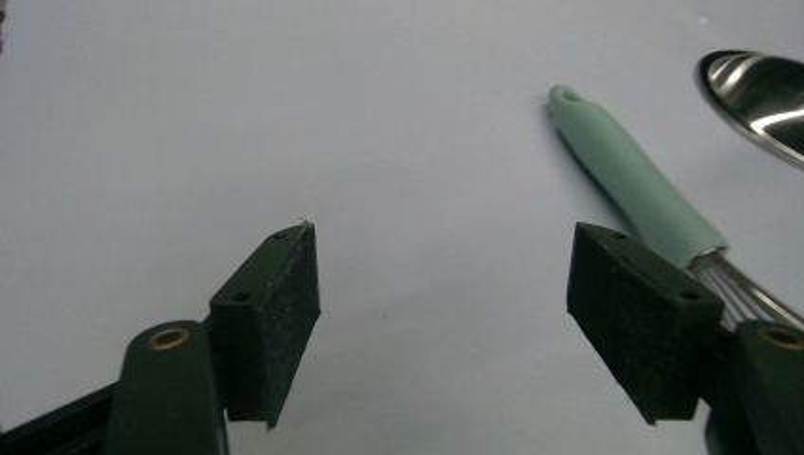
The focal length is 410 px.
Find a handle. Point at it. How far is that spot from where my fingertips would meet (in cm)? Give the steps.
Where the fingertips would meet: pixel (437, 255), depth ≈ 11.4 cm
Handle: pixel (674, 230), depth ≈ 17.3 cm
Forward = object depth − fingertip depth = 17.3 − 11.4 = 5.9 cm
Right of the fingertips ≈ 10.6 cm
Down from the fingertips ≈ -0.6 cm
Total distance = √(forward² + right² + down²) = √(5.9² + 10.6² + (-0.6)²) = 12.1 cm
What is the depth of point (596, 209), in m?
0.203
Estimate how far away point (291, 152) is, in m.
0.199
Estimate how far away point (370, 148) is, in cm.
20.8
